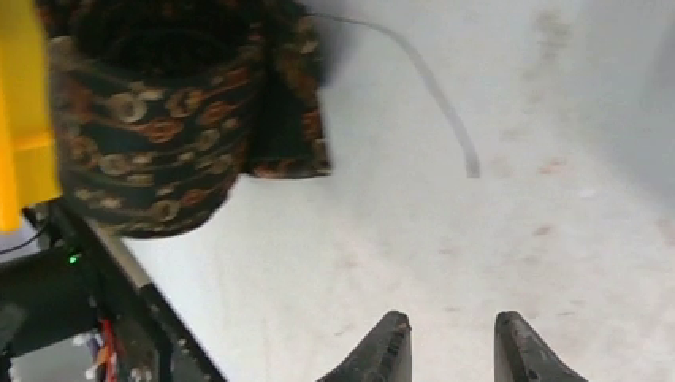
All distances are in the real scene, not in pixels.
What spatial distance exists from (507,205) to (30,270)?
0.374 meters

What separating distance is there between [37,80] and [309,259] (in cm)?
19.5

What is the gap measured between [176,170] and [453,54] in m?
0.104

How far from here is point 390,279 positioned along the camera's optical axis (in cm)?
24.3

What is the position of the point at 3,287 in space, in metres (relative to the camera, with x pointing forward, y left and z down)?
(0.457, 0.203, 0.061)

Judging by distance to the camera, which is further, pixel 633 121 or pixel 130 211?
pixel 130 211

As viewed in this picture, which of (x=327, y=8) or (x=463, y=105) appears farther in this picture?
(x=327, y=8)

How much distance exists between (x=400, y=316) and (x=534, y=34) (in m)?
0.080

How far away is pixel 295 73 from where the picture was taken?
0.241 metres

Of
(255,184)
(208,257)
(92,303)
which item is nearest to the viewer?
(255,184)

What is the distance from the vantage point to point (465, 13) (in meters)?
0.187

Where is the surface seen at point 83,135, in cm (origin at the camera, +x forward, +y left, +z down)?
(23.2, 7.8, -1.7)

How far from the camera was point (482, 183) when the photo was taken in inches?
7.69

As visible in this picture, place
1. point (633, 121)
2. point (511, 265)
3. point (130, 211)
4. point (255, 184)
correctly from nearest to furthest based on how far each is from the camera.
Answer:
point (633, 121), point (511, 265), point (130, 211), point (255, 184)

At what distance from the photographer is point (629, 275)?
162 mm

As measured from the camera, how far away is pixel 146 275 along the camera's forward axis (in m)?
0.449

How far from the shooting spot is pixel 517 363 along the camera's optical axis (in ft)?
0.342

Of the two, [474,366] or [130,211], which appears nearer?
[474,366]

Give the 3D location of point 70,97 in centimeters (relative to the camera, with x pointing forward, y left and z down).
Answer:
(22.5, 7.9, -2.8)

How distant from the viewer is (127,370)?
0.495 meters

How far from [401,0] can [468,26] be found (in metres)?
0.027

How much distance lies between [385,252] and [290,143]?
54mm

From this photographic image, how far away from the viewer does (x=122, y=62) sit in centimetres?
25.2
